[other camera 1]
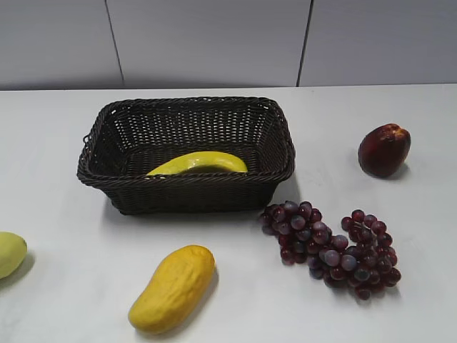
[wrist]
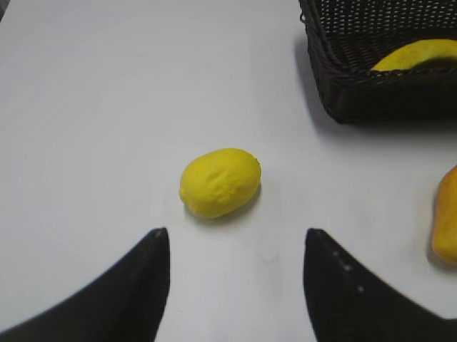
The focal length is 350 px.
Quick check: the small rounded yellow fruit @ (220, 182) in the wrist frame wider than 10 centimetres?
No
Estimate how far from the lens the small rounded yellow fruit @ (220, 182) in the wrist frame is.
Approximately 32.4 centimetres
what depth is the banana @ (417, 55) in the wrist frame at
Approximately 40.7 centimetres
